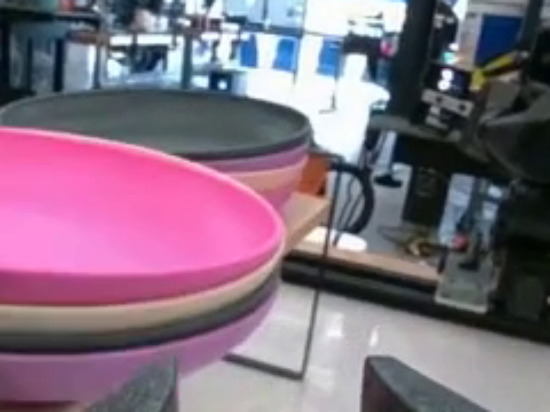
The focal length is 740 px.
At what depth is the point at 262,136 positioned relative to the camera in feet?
1.640

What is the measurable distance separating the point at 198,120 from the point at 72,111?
0.088 metres

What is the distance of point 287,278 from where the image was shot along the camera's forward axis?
81.5 cm

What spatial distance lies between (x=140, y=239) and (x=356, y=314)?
1.446ft

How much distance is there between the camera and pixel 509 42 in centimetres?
127.8

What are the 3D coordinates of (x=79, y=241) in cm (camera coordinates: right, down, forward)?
(-9.2, 1.7, 34.1)

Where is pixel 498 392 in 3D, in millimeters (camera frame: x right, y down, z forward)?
(184, 156, 624)

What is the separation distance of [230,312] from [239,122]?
29.9cm

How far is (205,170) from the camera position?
351 millimetres

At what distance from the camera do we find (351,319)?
0.737 metres

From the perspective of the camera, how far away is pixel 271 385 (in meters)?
0.581

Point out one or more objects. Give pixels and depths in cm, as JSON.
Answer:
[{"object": "plates", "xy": [5, 216], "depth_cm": 33.9}]

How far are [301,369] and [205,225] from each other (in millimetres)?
307

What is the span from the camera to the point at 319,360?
25.17 inches

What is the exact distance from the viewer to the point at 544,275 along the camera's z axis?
0.754m
